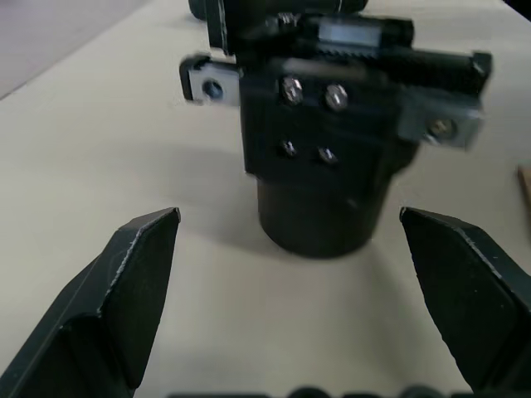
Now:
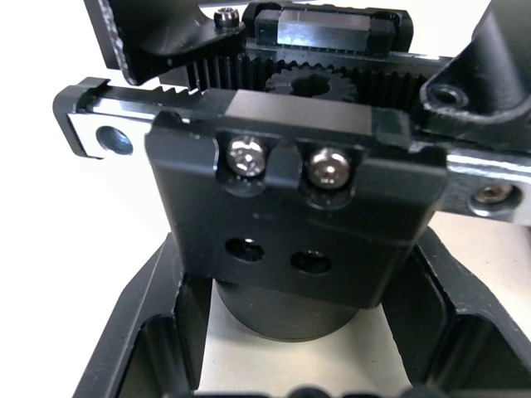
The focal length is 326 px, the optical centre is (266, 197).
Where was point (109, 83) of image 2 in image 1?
[210, 59]
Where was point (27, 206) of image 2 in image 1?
[118, 160]
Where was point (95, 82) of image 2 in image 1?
[202, 55]
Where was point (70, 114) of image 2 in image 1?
[189, 70]
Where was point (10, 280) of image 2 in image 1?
[110, 207]
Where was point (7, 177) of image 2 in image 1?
[101, 141]
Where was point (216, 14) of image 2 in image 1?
[279, 19]
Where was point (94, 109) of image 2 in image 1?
[203, 70]
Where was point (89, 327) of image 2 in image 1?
hidden
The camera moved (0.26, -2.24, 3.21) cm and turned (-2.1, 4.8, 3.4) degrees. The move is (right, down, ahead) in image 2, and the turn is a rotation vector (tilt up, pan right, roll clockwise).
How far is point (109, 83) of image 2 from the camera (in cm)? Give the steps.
In image 1: (210, 59)
Lens distortion: small
Corrected for the turn = (210, 59) rotated by (2.1, -4.8, -3.4) degrees = (171, 46)
Parallax in x = 171 − 109 = 62 px
Pixels from centre = 171 − 266 = -95 px
Depth = (focal length × move right − pixels from centre × move ahead) ÷ parallax = (326 × 0.26 − (-95) × 3.21) ÷ 62 = (84.76 − (-304.95)) ÷ 62 = 389.71 ÷ 62 = 6.3 cm
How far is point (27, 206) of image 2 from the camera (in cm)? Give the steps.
In image 1: (118, 160)
Lens distortion: small
Corrected for the turn = (118, 160) rotated by (2.1, -4.8, -3.4) degrees = (80, 156)
Parallax in x = 80 − 27 = 53 px
Pixels from centre = 80 − 266 = -186 px
Depth = (focal length × move right − pixels from centre × move ahead) ÷ parallax = (326 × 0.26 − (-186) × 3.21) ÷ 53 = (84.76 − (-597.06)) ÷ 53 = 681.82 ÷ 53 = 12.9 cm
